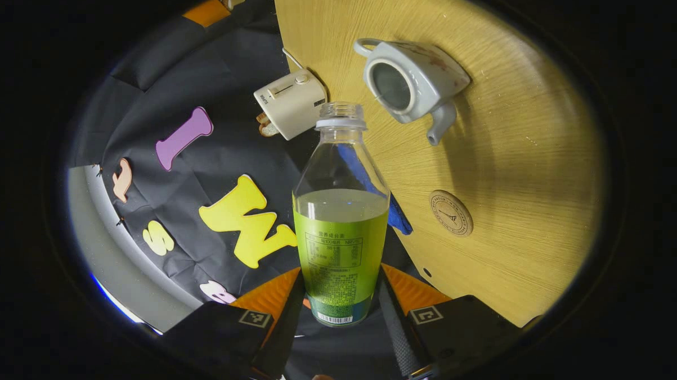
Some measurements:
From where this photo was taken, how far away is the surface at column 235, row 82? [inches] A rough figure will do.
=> 18 in
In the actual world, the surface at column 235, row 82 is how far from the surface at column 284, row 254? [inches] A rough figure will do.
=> 29 in
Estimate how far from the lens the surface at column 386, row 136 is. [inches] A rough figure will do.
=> 11 in
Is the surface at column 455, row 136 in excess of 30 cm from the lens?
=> no
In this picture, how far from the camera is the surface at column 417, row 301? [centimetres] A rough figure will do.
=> 8 cm
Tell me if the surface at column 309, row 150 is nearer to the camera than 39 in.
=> yes
